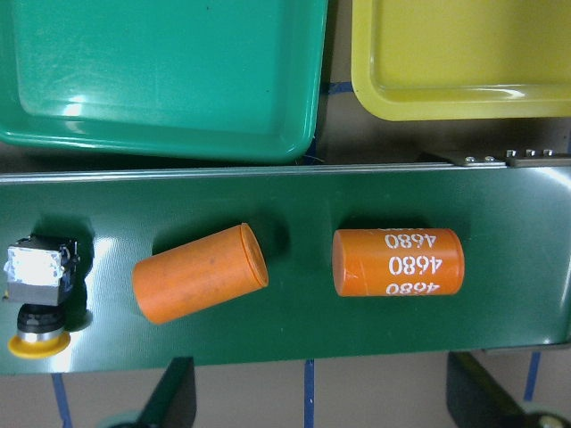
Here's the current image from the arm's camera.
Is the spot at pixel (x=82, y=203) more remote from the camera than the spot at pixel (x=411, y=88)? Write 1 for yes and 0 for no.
0
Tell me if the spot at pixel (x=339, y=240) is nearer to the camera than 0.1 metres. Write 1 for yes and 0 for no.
0
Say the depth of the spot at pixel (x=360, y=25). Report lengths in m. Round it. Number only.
0.28
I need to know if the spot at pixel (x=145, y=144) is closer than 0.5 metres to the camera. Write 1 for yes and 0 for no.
1
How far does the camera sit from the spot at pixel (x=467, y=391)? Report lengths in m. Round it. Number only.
0.13
